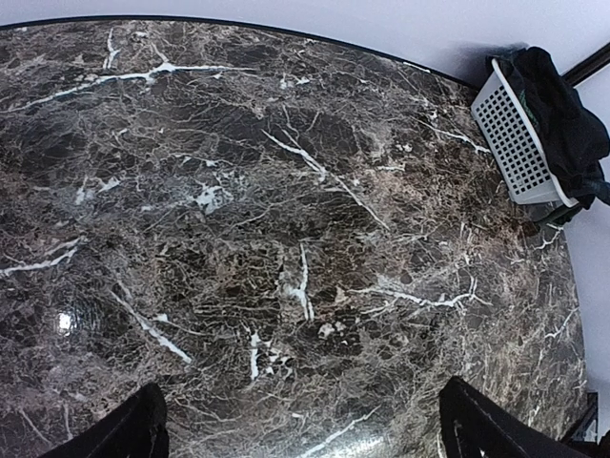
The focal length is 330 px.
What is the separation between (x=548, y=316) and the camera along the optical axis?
0.43 metres

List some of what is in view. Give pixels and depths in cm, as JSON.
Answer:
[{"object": "white slatted basket", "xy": [515, 143], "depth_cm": 42.3}]

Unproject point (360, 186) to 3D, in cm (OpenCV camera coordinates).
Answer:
(7.0, -4.7, 35.1)

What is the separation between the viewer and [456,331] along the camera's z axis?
0.34m

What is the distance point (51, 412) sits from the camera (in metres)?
0.18

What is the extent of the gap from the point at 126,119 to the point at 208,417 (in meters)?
0.28

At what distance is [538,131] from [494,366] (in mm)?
343

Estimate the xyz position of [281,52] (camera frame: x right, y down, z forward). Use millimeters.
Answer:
(-19, -223, 371)

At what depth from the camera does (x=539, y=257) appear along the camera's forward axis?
18.37 inches

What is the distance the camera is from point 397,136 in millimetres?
400

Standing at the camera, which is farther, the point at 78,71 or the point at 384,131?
the point at 384,131

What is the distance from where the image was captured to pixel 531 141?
0.39 metres

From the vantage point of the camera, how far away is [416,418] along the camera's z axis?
0.960 ft

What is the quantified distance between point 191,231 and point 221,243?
0.03 m

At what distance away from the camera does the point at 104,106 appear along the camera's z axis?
26.9 centimetres

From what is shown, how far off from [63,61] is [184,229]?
0.803 feet

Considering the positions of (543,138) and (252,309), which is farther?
(543,138)

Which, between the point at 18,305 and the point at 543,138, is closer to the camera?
the point at 18,305
